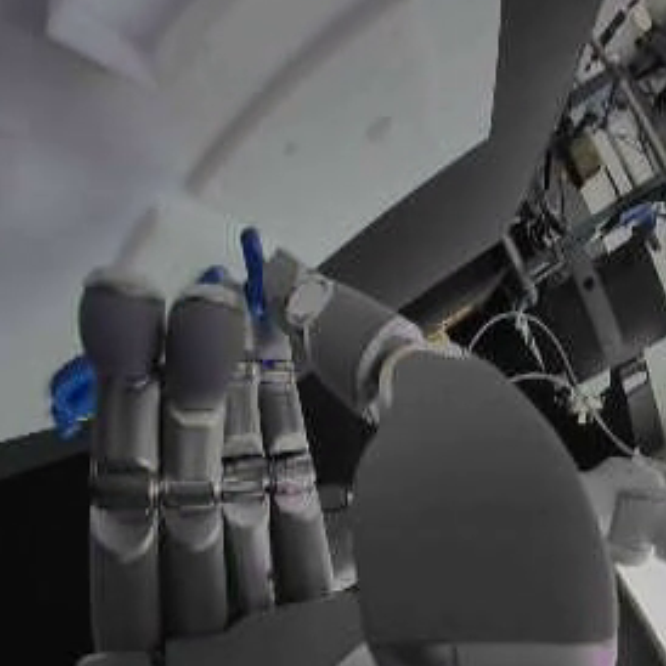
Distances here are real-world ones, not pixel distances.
- Distance, the spot at pixel (392, 100) to the spot at pixel (574, 130)?
- Around 49.5 inches.
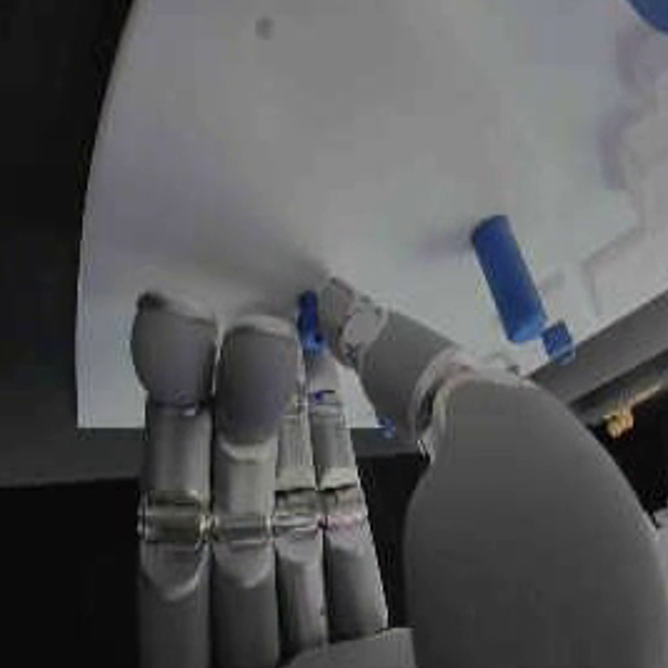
- Distance, the spot at pixel (594, 318) to the peg at (509, 278)?
- Around 8.4 inches.
